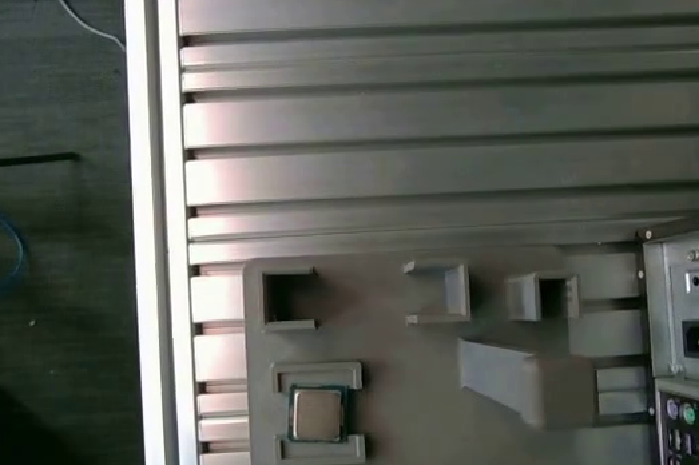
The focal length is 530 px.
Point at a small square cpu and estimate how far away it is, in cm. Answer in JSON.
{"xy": [316, 408], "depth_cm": 33.9}
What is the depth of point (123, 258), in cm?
121.2
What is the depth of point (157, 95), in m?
0.37
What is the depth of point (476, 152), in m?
0.37
